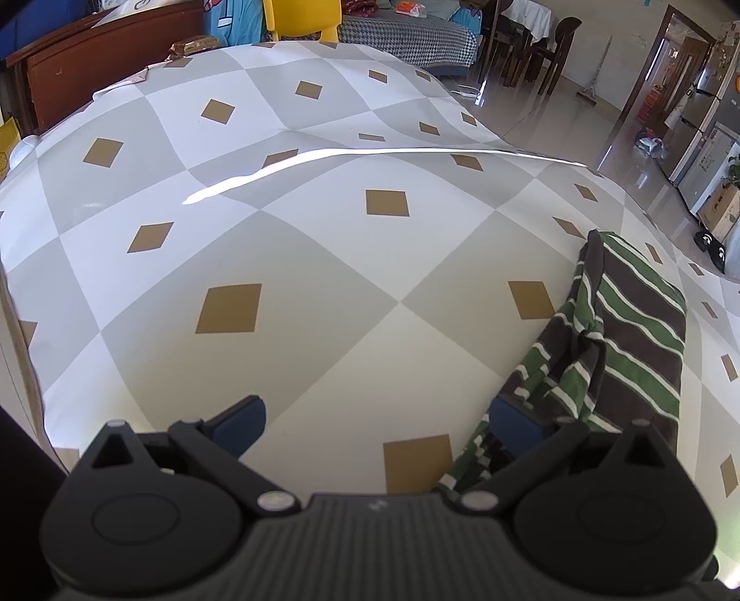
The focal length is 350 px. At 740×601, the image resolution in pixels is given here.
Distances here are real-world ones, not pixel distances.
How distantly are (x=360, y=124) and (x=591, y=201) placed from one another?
0.43m

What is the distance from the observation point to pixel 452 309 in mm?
269

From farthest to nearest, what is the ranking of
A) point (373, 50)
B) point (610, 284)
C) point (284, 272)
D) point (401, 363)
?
point (373, 50) > point (610, 284) > point (284, 272) > point (401, 363)

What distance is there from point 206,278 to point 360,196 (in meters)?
0.17

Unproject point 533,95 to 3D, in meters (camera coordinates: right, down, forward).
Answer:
(1.248, -1.786, 2.119)

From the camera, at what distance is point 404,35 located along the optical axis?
103.9cm

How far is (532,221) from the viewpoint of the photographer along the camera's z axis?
1.228ft

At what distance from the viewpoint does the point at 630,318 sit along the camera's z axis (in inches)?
11.14

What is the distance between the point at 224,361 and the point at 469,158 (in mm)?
426

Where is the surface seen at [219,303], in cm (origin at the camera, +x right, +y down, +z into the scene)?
(-11.6, -1.1, 23.6)

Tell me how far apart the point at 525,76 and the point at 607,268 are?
3222 millimetres

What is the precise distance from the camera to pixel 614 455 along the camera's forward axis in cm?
6.7

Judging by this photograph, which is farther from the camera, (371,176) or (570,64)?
(570,64)

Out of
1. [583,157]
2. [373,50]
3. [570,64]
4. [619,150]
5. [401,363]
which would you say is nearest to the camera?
[401,363]

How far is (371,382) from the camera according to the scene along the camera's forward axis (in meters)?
0.22

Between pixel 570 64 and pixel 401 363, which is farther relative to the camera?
pixel 570 64

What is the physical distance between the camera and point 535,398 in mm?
223

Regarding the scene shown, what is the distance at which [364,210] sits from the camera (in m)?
0.32

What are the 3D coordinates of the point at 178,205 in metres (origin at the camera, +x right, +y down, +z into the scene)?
(-0.229, -0.130, 0.333)

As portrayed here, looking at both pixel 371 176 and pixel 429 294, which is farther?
pixel 371 176

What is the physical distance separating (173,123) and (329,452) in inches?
18.59

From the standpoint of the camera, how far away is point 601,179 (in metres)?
0.59

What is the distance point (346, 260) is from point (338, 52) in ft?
2.17
